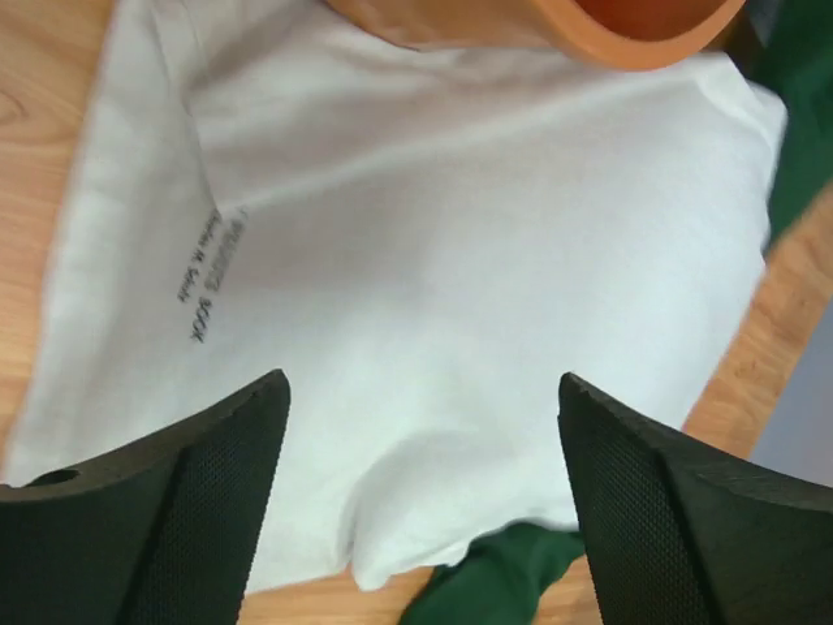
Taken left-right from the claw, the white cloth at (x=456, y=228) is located 17 mm to the right.
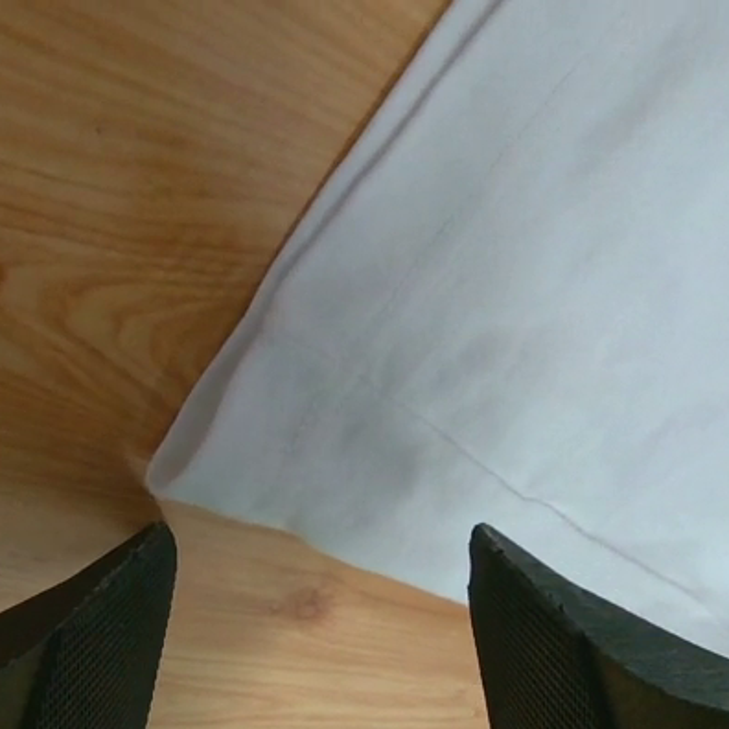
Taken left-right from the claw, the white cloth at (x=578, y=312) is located 59 mm to the right.
